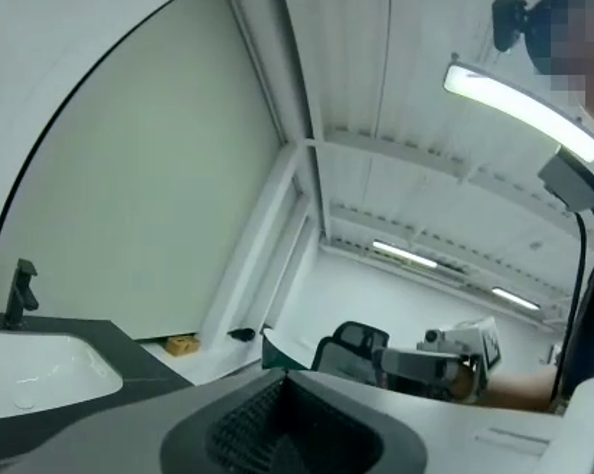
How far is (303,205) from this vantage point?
3.09 meters

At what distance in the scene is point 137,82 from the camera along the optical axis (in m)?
0.69

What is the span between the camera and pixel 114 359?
440mm

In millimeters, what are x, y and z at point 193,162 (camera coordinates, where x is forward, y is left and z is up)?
(1153, 578, 440)

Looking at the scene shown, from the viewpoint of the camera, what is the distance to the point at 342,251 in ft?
14.98

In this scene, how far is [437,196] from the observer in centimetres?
251.3

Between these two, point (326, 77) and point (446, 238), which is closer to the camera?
point (326, 77)

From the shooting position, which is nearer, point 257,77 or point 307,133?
point 257,77

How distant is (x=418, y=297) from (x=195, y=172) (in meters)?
4.51

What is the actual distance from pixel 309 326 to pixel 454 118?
3.96 metres

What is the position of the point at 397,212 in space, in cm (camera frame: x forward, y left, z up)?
(322.3, -152.8, 39.5)

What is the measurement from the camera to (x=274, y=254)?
285.6cm

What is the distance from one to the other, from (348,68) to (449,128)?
986 mm

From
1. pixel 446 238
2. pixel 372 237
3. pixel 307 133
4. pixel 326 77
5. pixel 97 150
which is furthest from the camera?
pixel 372 237

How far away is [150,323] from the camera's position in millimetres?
1065

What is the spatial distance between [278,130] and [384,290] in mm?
3625

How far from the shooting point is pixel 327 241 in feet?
15.53
